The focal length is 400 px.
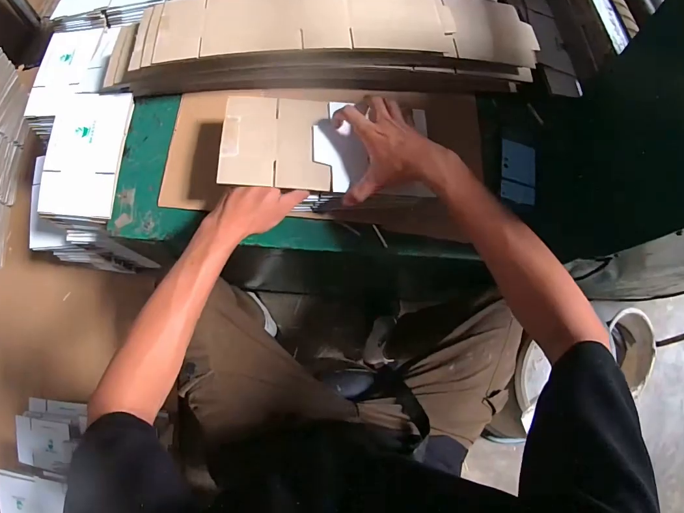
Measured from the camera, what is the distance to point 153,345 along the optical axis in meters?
0.365

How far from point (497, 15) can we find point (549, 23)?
0.511ft

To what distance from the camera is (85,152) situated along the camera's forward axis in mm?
545

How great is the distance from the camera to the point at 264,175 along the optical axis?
1.636 feet

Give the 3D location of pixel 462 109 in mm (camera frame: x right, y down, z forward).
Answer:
(209, -244, 623)

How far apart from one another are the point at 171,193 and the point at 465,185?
1.391 feet

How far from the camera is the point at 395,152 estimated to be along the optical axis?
1.497ft

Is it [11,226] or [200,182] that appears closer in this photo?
[200,182]

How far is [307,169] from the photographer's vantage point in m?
0.513

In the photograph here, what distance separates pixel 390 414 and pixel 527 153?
0.482 m

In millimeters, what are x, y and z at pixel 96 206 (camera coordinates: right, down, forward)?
(-386, -77, 542)

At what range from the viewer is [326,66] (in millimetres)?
549

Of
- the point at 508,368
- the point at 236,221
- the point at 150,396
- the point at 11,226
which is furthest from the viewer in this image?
the point at 11,226

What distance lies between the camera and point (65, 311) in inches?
41.06

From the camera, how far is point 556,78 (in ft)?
1.966

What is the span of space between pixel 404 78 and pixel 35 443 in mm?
1233

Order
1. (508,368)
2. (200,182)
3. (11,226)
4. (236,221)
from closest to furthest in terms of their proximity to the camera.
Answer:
(236,221) → (200,182) → (508,368) → (11,226)

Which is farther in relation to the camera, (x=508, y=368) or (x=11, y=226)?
(x=11, y=226)

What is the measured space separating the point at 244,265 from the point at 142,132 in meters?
0.585

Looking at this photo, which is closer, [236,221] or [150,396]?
[150,396]

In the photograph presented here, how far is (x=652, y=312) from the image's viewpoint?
1.335 meters

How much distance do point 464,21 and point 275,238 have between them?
1.525 ft

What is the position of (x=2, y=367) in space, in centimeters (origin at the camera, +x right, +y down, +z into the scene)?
(-117.1, 41.8, 98.2)
